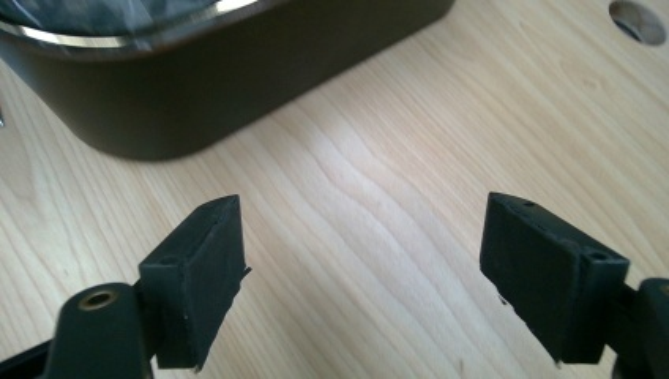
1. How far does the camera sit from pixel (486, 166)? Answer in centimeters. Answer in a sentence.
Pixel (486, 166) lies at roughly 18.3 cm from the camera.
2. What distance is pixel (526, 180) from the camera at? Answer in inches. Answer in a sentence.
Pixel (526, 180) is at a depth of 7.3 in.
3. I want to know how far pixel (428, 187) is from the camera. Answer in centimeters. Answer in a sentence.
Along the camera's viewing axis, pixel (428, 187) is 17.1 cm out.
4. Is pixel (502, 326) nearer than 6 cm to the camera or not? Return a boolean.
false
